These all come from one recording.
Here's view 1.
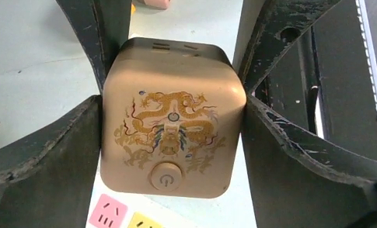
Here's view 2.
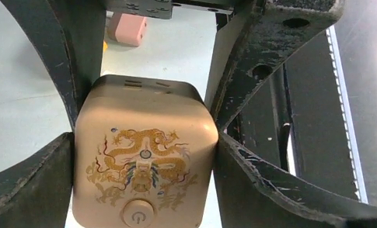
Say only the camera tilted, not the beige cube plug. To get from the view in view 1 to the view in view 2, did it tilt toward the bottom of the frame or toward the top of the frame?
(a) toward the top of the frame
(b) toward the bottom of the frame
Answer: (a)
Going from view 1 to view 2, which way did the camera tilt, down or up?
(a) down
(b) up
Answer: (b)
